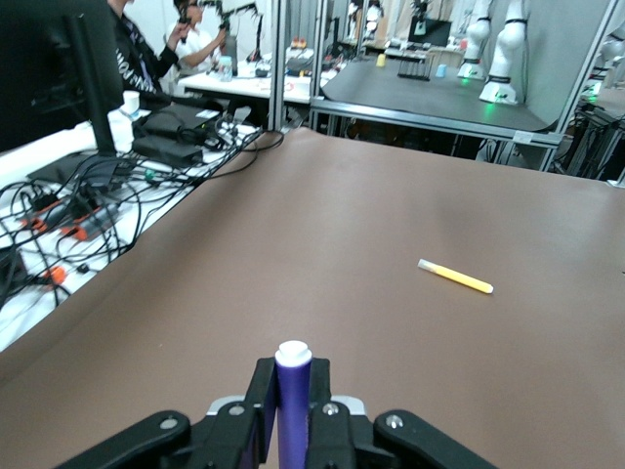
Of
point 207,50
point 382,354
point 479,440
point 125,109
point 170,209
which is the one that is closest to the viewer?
point 479,440

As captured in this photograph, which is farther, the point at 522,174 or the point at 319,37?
the point at 319,37

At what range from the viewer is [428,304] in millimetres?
579

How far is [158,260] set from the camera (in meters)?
0.608

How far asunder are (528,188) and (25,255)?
1.122 m

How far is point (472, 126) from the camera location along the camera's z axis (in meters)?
1.539

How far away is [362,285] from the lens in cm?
60.3

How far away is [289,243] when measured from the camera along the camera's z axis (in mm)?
687

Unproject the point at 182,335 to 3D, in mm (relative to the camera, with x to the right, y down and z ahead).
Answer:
(-171, 124, 483)

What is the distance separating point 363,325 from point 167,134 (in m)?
0.759

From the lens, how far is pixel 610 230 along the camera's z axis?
852mm

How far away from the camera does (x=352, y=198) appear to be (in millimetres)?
868

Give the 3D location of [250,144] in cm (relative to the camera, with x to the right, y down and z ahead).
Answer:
(-18.8, -27.3, 109.3)

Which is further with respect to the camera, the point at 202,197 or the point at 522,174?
the point at 522,174

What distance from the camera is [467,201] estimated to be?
0.909 m

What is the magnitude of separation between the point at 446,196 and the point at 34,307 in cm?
83.5

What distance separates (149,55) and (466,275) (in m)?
2.022

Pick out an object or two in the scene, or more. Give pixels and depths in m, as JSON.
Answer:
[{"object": "purple pen", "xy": [292, 406], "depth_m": 0.147}]
